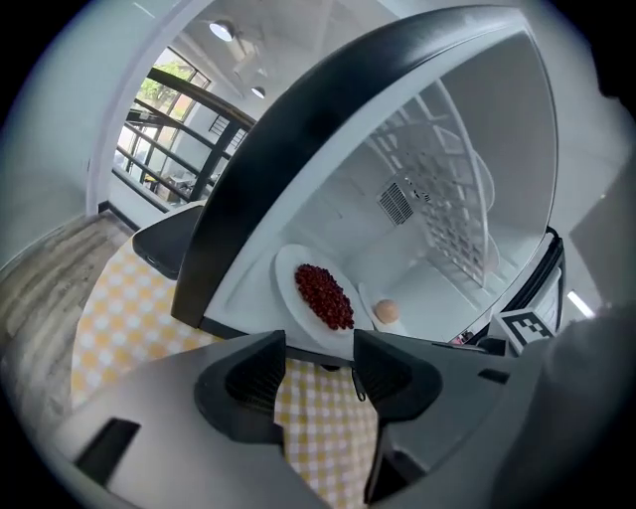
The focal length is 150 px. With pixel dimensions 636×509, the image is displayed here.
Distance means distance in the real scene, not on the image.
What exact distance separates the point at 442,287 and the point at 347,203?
284 mm

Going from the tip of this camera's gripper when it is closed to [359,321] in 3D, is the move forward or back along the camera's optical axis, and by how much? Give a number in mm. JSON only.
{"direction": "forward", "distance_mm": 80}

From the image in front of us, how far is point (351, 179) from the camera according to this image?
23.5 cm

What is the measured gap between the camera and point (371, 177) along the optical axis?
239 millimetres

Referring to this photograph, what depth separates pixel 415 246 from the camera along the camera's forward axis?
0.339 meters

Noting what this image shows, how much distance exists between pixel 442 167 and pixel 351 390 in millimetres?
312

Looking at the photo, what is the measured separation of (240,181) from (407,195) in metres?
0.316

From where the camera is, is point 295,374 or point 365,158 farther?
point 365,158

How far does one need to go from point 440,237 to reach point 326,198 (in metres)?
0.257

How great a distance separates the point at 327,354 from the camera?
136 mm

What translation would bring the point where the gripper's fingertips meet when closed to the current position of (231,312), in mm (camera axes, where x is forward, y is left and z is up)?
(-20, 68, 15)

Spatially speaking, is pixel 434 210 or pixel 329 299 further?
pixel 434 210

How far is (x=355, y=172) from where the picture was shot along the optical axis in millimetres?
230

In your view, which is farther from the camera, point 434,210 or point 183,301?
point 434,210

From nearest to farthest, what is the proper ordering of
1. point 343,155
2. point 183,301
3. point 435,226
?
point 343,155 < point 183,301 < point 435,226

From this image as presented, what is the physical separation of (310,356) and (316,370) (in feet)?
0.220

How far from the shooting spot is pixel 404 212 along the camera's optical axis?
287 millimetres

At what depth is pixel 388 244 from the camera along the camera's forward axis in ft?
1.053

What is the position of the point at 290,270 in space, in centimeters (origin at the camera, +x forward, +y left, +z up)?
(16.0, 3.1, -1.6)

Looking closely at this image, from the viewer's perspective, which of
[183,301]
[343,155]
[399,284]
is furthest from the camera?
[399,284]

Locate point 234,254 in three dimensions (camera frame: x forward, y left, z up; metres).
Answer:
(0.058, 0.036, 0.001)

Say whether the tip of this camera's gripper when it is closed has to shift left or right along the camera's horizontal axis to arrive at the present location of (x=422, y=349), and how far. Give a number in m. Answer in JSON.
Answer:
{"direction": "right", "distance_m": 0.038}

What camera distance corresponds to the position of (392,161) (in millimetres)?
219

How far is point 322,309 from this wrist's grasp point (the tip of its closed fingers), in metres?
0.038

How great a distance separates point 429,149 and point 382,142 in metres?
0.095

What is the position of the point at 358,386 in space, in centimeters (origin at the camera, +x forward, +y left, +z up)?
(18.5, -6.0, -20.2)

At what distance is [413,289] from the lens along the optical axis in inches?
13.18
